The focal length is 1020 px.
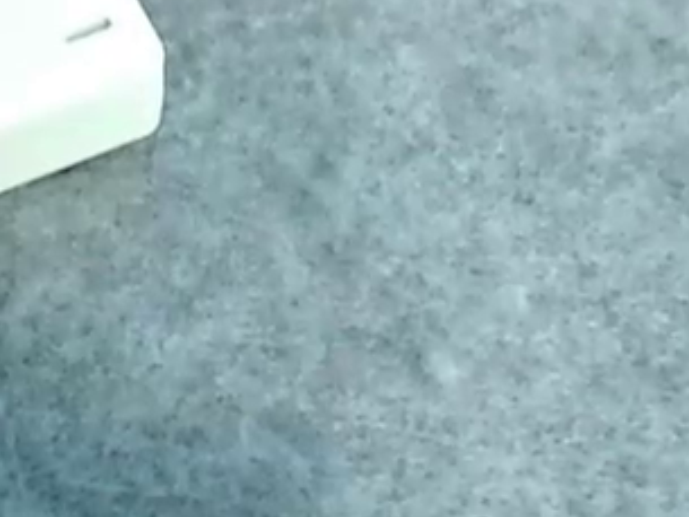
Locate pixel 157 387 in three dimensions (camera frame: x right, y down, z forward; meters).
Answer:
(-0.028, 0.019, 0.150)

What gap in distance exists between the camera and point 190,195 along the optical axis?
163 mm

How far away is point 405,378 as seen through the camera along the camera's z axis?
0.535 ft

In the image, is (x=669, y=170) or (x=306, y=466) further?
(x=669, y=170)

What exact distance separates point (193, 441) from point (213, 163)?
0.046m

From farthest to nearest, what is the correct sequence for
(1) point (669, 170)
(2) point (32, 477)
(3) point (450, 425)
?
(1) point (669, 170) > (3) point (450, 425) > (2) point (32, 477)

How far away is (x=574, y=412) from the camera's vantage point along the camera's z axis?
0.170m

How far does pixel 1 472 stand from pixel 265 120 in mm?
72

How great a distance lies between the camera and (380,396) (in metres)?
0.161

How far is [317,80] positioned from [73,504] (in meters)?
0.082

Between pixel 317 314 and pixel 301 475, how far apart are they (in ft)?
0.085

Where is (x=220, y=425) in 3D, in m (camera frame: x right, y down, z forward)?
(-0.019, 0.025, 0.151)

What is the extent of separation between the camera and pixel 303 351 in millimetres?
160

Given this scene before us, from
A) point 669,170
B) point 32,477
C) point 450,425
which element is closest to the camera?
point 32,477

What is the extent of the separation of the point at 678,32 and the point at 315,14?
0.234ft

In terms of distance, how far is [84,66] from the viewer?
142 millimetres

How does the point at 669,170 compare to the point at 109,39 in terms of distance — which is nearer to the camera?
the point at 109,39

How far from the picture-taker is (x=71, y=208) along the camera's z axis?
6.12 inches

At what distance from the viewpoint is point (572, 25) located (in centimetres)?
19.7

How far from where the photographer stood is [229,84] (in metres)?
0.171

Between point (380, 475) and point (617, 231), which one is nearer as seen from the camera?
point (380, 475)

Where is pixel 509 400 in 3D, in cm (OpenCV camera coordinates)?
(2.7, 2.3, 16.7)

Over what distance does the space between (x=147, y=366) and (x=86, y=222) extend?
0.081 feet
